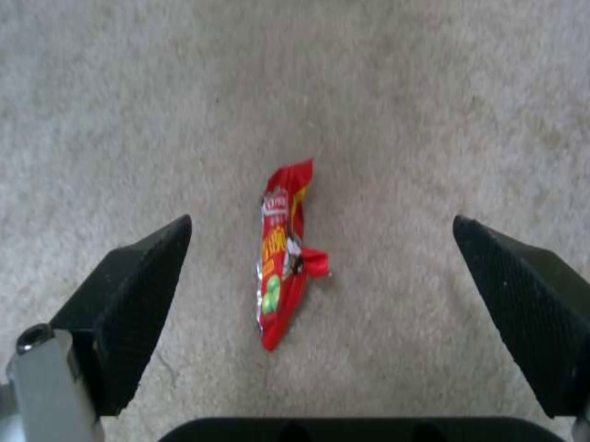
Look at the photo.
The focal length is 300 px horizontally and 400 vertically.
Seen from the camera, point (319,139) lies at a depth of 7.4 in.
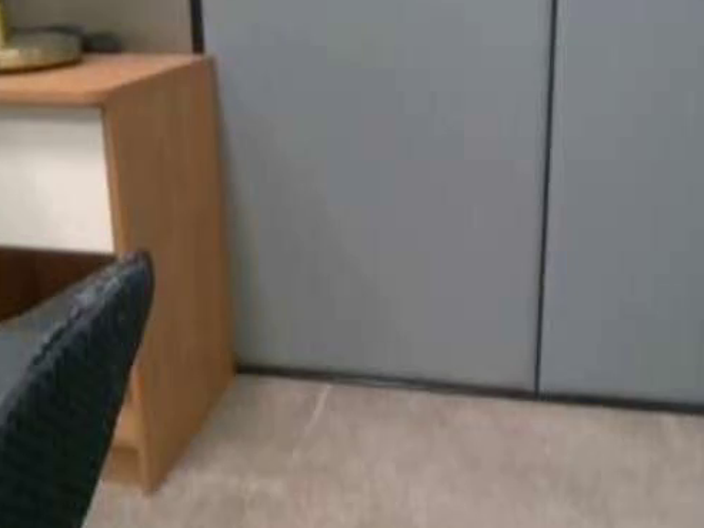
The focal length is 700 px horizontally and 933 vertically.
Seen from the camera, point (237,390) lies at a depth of 50.2 in.
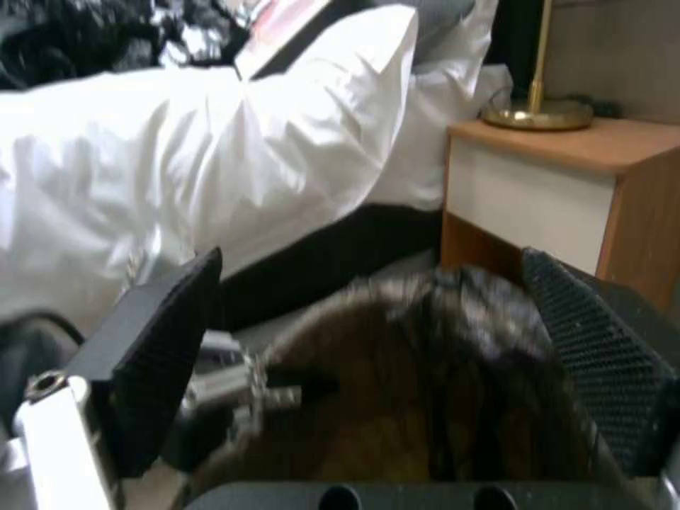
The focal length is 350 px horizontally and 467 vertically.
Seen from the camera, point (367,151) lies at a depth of 25.5 in.
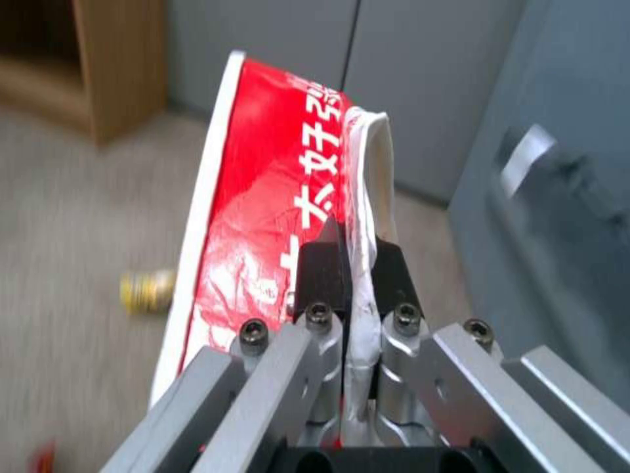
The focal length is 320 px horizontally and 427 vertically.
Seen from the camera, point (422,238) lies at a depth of 26.5 in.
